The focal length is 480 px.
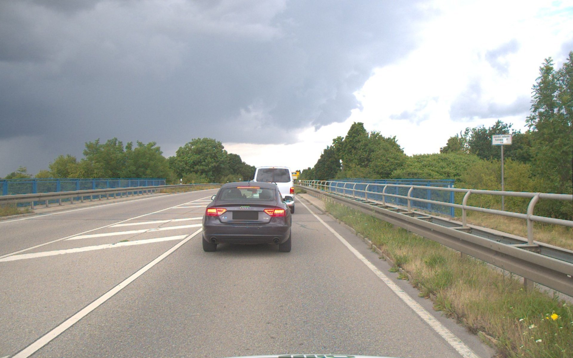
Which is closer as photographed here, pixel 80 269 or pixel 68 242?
pixel 80 269

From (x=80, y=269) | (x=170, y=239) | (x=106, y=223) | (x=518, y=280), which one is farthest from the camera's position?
(x=106, y=223)

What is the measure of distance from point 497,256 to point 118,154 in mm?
43595

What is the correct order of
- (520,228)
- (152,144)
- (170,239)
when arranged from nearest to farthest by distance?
(170,239) < (520,228) < (152,144)

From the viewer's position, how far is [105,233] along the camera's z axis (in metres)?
12.8

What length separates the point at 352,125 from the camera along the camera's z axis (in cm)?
5571

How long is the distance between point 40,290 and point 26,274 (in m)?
1.27

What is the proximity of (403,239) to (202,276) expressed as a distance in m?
4.07

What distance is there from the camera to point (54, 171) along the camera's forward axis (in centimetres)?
4254

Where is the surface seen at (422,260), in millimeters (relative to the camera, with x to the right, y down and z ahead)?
(2086, 1282, 7645)

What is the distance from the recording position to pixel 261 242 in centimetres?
909

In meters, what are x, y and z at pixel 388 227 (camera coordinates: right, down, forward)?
(2.36, 1.19, 11.71)

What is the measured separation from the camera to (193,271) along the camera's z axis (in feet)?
25.9

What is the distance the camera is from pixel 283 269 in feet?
26.2

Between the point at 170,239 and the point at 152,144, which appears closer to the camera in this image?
the point at 170,239

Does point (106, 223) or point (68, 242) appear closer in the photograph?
point (68, 242)

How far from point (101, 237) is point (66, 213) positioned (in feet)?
29.4

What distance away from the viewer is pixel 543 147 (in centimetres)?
1376

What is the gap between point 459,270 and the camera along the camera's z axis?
6.64 m

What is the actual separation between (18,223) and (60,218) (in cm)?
221

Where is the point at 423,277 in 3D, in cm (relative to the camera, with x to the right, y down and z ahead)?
(171, 124, 621)

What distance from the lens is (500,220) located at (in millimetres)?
14218

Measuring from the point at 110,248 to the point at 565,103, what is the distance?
11934 mm
